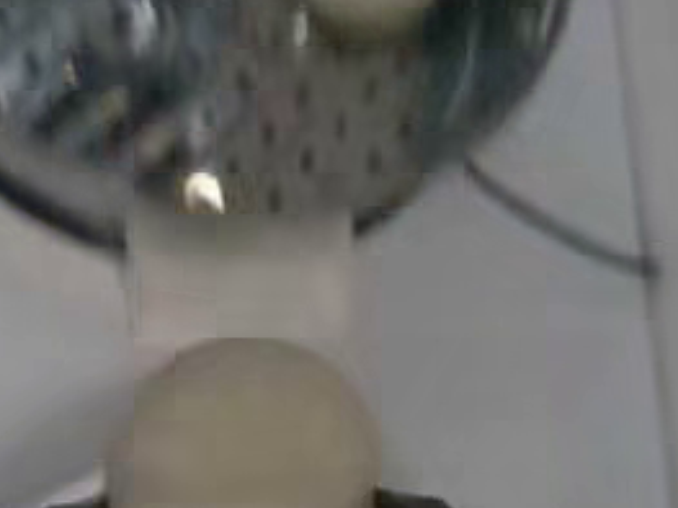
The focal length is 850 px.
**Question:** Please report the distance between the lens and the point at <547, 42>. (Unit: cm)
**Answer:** about 36.0 cm

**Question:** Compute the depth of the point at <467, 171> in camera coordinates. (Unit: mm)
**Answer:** about 605 mm

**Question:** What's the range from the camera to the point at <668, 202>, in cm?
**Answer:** about 61.8 cm

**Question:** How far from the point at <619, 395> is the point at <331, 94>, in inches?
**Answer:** about 12.7 in

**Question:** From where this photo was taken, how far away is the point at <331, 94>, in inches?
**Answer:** about 15.8 in

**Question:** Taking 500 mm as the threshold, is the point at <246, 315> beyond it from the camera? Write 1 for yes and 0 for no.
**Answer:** 0

